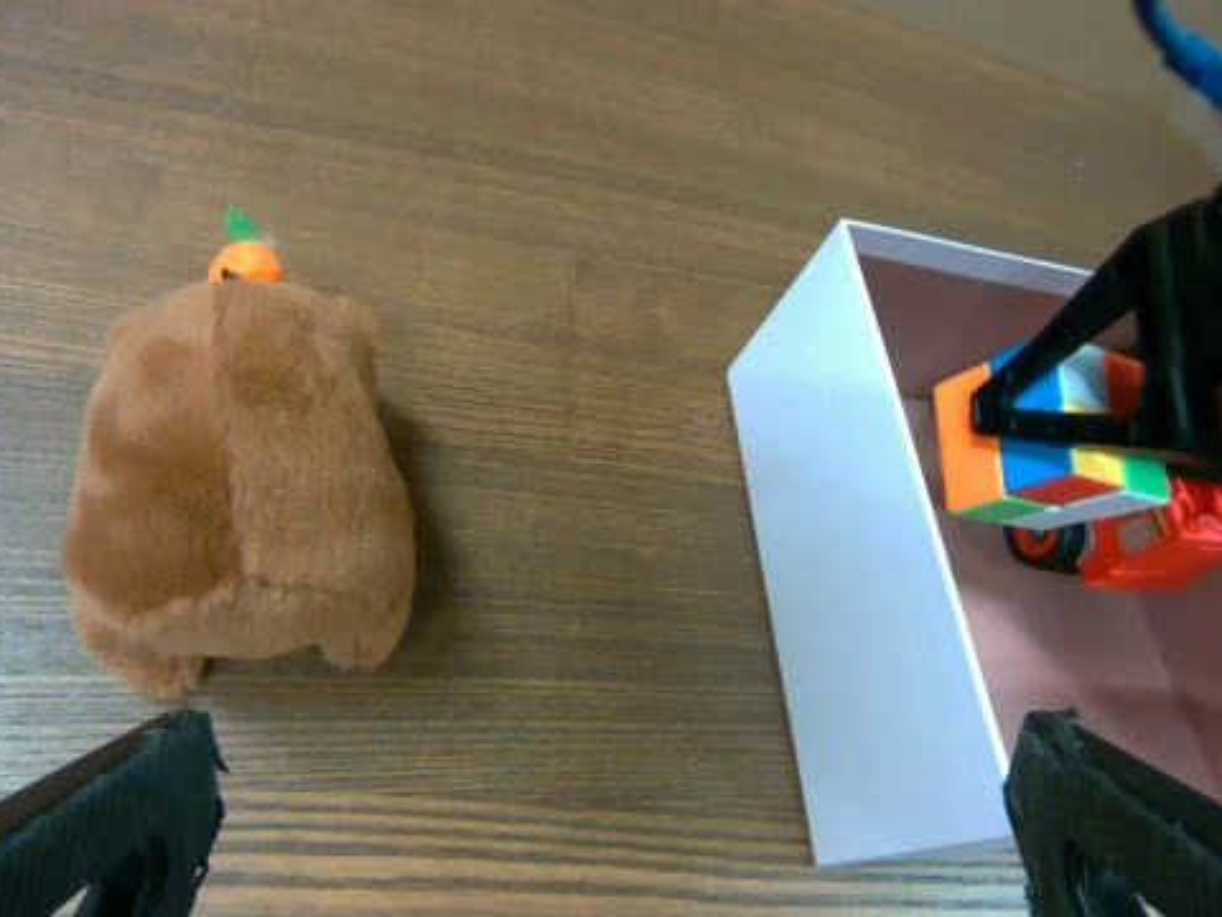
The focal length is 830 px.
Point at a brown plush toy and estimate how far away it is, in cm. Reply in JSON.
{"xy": [240, 526], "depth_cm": 17.7}
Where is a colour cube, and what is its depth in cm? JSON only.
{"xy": [1032, 485], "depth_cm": 26.3}
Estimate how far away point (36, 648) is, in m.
0.218
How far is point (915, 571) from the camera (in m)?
0.218
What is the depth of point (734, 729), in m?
0.270
